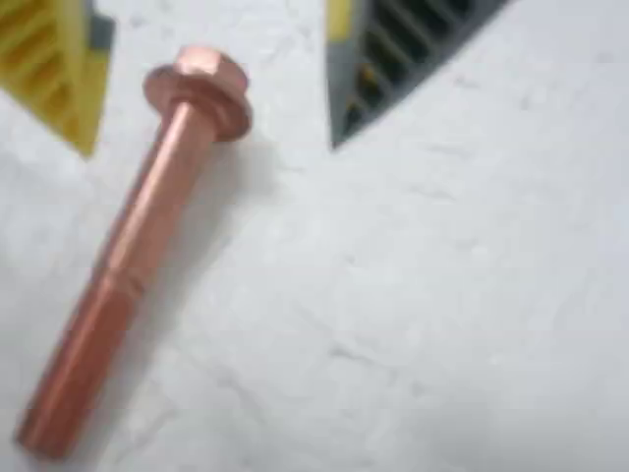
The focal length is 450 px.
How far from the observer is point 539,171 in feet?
0.502

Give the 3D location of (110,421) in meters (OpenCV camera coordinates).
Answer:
(-0.092, 0.091, 0.214)

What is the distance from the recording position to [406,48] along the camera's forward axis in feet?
0.238

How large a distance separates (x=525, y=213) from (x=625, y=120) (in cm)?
4.2

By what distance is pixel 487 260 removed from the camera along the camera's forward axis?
0.168 m

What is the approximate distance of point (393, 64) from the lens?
0.249 ft

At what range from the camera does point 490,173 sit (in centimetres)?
15.5

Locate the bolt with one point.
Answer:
(139, 256)

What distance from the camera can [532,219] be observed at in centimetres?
16.0

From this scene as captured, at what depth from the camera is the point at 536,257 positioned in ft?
0.544

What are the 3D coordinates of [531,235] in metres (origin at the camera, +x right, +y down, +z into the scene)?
(0.082, 0.002, 0.162)

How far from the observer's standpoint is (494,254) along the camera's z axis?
0.166m
